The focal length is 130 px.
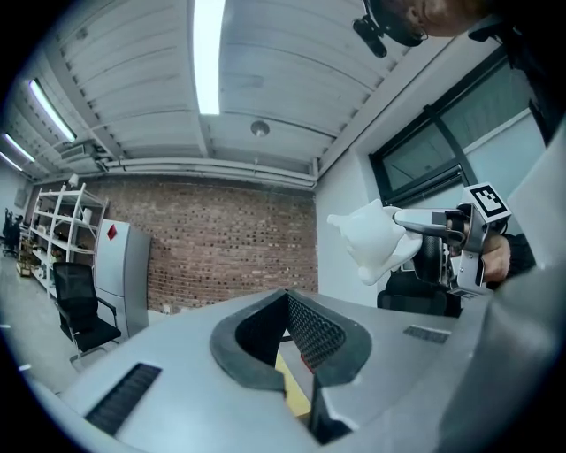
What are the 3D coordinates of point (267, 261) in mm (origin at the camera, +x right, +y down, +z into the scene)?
(-233, 520, 1819)

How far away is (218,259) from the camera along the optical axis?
5.368 feet

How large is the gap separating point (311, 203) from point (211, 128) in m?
1.87

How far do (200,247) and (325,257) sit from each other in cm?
174.5

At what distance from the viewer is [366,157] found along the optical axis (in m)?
1.41

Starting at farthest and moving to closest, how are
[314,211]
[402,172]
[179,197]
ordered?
1. [314,211]
2. [179,197]
3. [402,172]

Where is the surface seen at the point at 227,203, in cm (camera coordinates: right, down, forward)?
(-82.6, -29.9, 185.6)

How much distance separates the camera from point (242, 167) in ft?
5.45

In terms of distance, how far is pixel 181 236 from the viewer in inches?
61.20

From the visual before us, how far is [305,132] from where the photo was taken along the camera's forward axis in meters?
1.50

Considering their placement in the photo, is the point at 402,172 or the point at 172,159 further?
the point at 172,159

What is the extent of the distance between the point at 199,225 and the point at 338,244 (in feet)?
6.16

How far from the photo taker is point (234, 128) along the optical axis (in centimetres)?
140.6

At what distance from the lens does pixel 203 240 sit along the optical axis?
1638 mm

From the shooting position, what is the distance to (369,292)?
1.07 metres

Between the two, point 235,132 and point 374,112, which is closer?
point 374,112

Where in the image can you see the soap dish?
[376,239]

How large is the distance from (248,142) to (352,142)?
4.451ft
